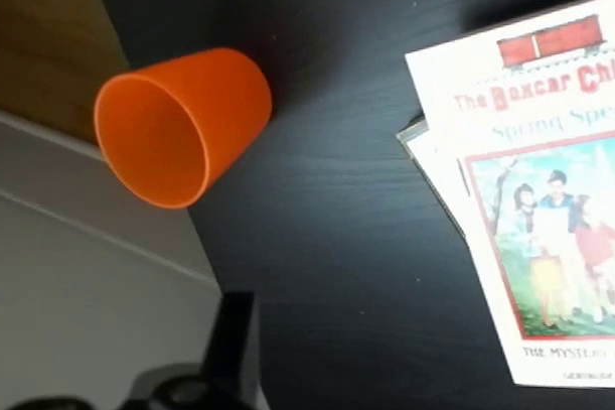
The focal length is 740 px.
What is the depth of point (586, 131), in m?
0.34
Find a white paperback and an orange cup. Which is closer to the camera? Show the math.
White paperback: at (585, 104), depth ≈ 32.9 cm
Orange cup: at (173, 147), depth ≈ 44.3 cm
Comparison: 32.9 < 44.3
Closer: white paperback
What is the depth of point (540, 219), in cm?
37.5
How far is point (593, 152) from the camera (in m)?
0.34
